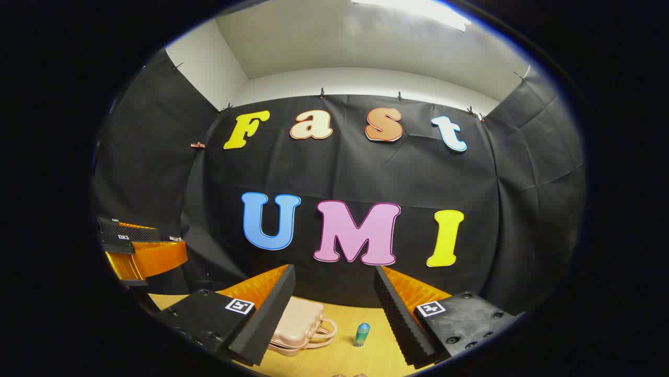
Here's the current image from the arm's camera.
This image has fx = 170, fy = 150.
Would you say the spot at pixel (x=327, y=128) lies more than 330 millimeters from where the camera is?
A. No B. Yes
Answer: B
What's the depth to the spot at pixel (x=416, y=191)?
A. 675 millimeters B. 409 millimeters
Answer: A
Which would the camera see as farther away: the spot at pixel (x=429, y=218) or the spot at pixel (x=223, y=101)?
A. the spot at pixel (x=223, y=101) B. the spot at pixel (x=429, y=218)
Answer: A
I'm checking: the spot at pixel (x=337, y=191) further than 2000 millimeters from the camera?
A. Yes B. No
Answer: B
